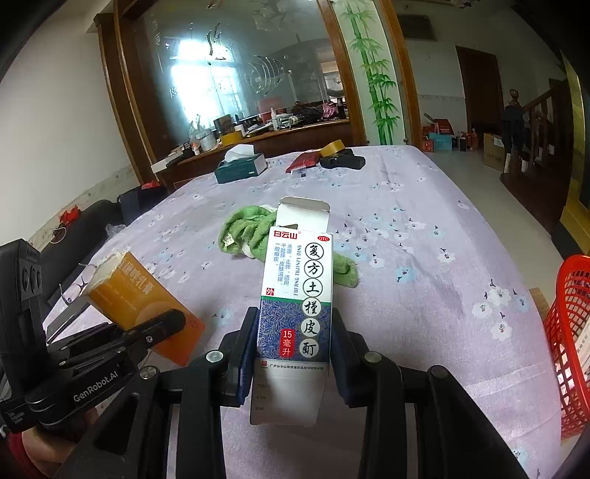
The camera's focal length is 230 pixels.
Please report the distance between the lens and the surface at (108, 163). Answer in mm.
1226 mm
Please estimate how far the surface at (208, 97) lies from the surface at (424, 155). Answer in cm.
117.7 cm
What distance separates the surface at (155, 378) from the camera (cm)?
6.1 cm
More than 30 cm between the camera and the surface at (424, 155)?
yes
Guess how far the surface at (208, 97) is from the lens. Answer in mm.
1017 mm
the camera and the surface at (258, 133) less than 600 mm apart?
no
